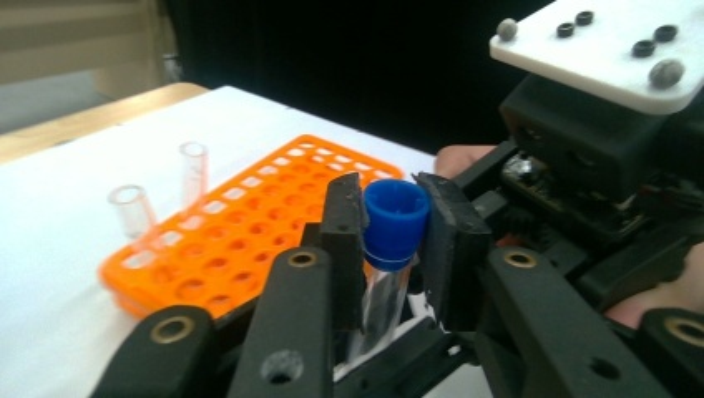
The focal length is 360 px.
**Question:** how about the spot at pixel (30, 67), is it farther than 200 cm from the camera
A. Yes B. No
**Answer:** B

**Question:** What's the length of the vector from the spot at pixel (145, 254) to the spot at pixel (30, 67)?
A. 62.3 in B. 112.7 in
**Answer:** A

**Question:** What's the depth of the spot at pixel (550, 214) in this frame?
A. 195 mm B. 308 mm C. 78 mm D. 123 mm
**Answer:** D

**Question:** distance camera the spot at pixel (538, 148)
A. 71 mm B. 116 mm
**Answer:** B

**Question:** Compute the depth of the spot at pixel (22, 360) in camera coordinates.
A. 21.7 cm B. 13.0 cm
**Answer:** A

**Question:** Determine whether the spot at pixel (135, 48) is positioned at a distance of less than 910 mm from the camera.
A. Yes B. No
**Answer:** B

